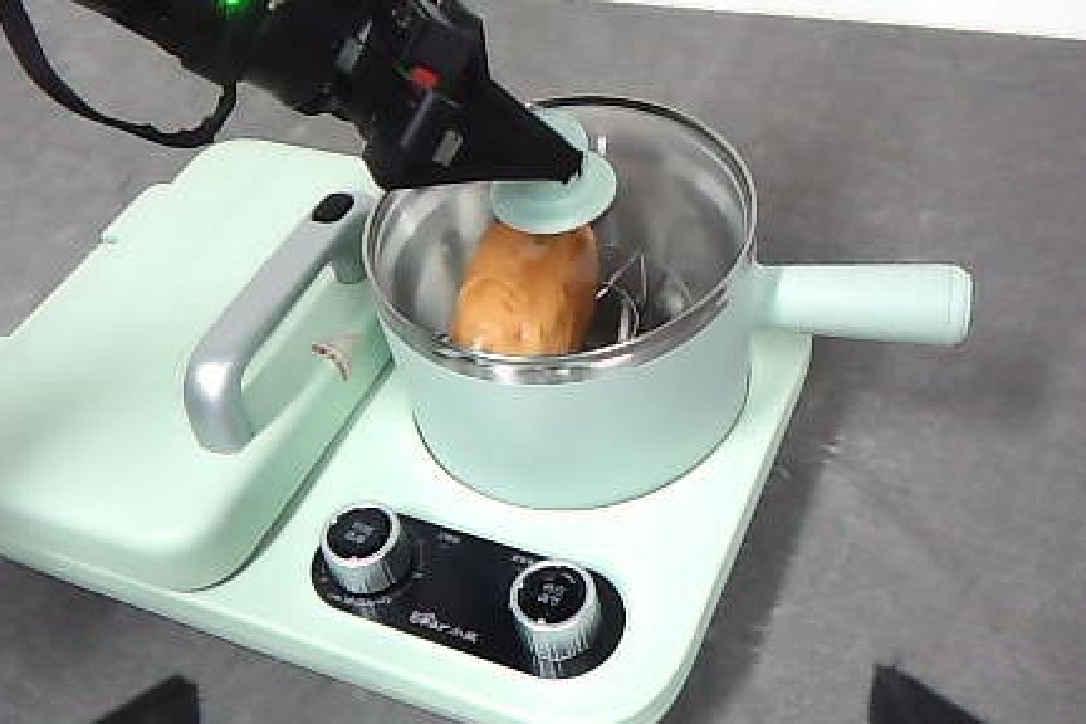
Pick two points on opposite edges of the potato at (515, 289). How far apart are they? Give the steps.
True size ≈ 5.6 cm
Edges: (461, 286), (594, 294)
Apparent size = √((594 - 461)² + (294 - 286)²) = 133 px
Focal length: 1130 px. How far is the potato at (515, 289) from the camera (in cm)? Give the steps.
Depth = focal length · true size / apparent size = 1130 · 5.6 / 133 = 47.6 cm
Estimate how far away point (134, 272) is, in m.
0.563
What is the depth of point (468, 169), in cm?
41.0
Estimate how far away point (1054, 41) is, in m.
0.733
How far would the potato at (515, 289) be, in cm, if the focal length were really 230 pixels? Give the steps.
Depth = focal length · true size / apparent size = 230 · 5.6 / 133 = 9.7 cm
